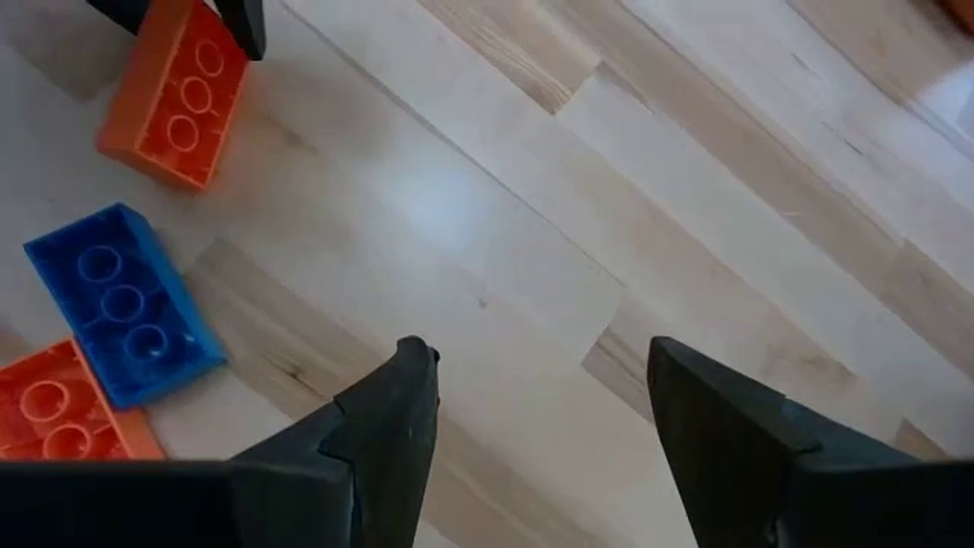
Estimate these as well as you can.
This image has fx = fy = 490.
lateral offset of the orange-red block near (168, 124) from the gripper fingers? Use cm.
I'd say 12.8 centimeters left.
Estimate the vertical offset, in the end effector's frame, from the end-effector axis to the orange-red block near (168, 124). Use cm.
Shift 4.5 centimeters up.
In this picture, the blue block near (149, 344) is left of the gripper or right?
Left!
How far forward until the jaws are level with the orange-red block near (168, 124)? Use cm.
The orange-red block near (168, 124) is 8.7 centimeters ahead.
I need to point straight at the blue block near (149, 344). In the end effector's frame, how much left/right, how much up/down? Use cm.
The gripper should go 13.1 centimeters left and 2.7 centimeters down.
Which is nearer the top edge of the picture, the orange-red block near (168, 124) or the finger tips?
The orange-red block near (168, 124) is nearer the top of the picture than the finger tips.
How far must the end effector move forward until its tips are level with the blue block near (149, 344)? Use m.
0.056 meters from the fingertips.
